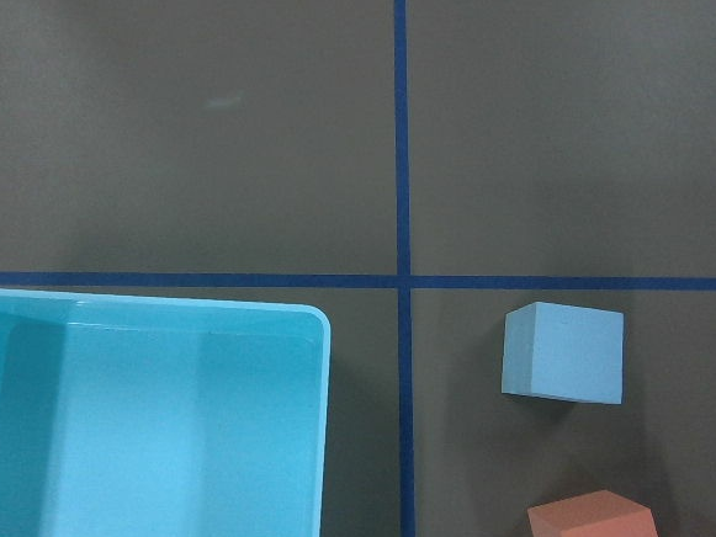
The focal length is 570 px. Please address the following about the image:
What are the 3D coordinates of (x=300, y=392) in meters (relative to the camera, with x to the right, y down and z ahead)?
(-0.042, 0.090, 0.416)

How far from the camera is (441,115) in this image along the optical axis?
0.462 meters

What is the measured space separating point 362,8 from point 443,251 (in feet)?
0.702

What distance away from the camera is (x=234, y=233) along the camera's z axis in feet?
1.431

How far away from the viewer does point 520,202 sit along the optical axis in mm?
453

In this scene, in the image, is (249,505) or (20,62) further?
(20,62)

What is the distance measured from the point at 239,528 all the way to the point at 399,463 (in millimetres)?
121

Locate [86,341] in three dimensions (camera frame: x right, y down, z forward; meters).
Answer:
(-0.197, 0.053, 0.414)

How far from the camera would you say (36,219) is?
43.0 cm

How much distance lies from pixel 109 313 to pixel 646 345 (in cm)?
38.8

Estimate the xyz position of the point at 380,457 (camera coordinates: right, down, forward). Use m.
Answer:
(0.016, 0.137, 0.413)

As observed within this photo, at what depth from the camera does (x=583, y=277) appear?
1.461ft

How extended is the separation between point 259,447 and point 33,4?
39.4cm

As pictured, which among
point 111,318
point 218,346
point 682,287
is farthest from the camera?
point 682,287

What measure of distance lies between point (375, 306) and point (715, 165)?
0.991ft

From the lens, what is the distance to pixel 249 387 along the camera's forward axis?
0.414 metres

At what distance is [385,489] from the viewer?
0.409m

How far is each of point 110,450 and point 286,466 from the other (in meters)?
0.125

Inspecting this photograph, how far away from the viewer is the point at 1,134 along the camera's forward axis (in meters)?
0.440

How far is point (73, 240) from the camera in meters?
0.429

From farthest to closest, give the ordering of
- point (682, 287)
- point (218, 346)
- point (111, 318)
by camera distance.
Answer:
point (682, 287), point (218, 346), point (111, 318)

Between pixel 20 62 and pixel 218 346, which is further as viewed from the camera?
pixel 20 62

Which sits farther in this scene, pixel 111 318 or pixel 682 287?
pixel 682 287
